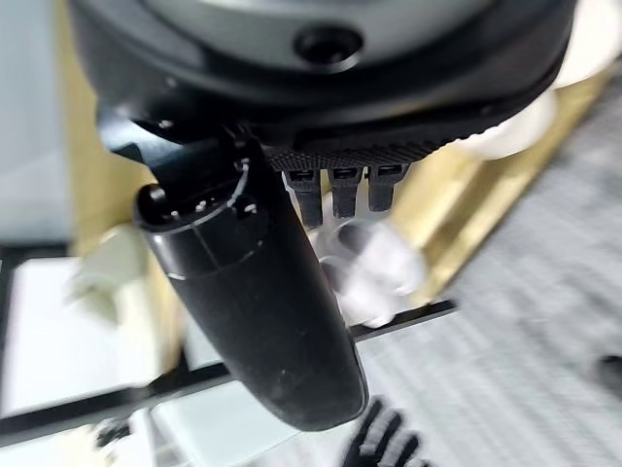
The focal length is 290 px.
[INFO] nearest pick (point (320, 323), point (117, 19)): point (117, 19)
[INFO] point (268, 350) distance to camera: 7.2 centimetres
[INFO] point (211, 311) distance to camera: 6.5 centimetres
